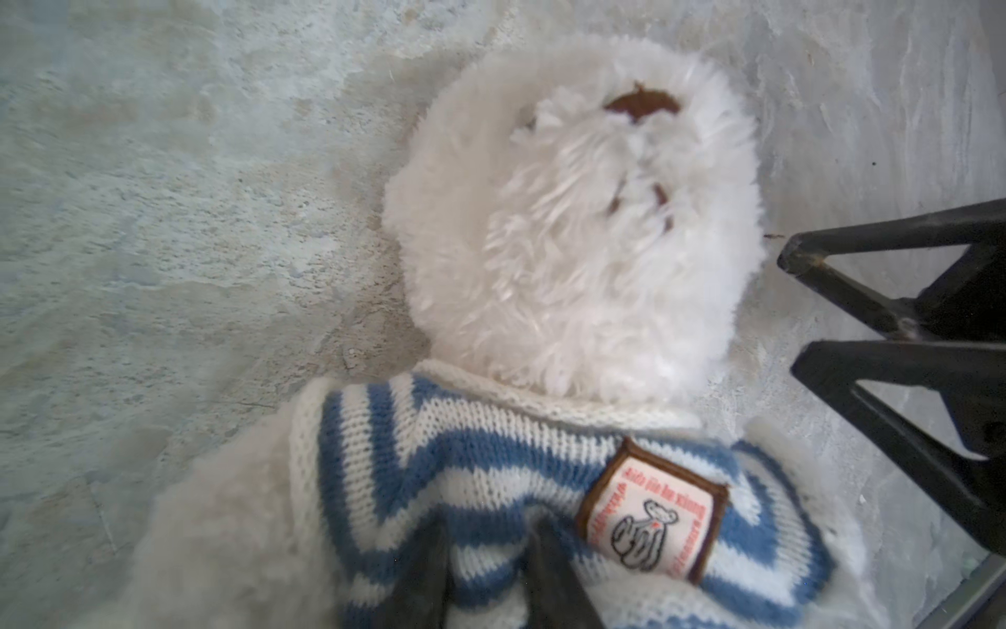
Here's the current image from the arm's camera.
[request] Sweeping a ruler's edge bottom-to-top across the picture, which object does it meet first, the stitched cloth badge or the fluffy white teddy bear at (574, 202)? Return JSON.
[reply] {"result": "the stitched cloth badge"}
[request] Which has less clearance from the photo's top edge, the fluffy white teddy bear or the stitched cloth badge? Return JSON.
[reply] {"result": "the fluffy white teddy bear"}
